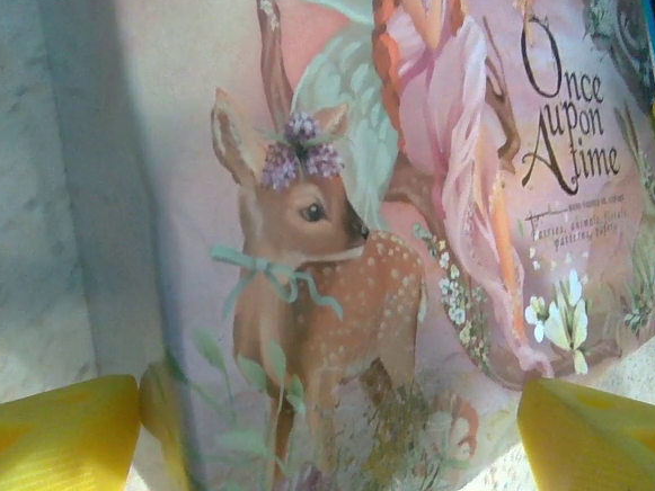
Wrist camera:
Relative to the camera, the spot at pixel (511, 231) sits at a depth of 4.8 in.
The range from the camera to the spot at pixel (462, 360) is 4.2 in.
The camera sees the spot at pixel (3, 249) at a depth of 4.8 in.
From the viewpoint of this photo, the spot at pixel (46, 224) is 5.1 in away.
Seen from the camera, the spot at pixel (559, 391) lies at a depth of 3.2 in.
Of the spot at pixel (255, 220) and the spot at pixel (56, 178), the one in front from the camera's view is the spot at pixel (255, 220).
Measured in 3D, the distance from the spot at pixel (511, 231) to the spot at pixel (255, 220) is 3.0 in.
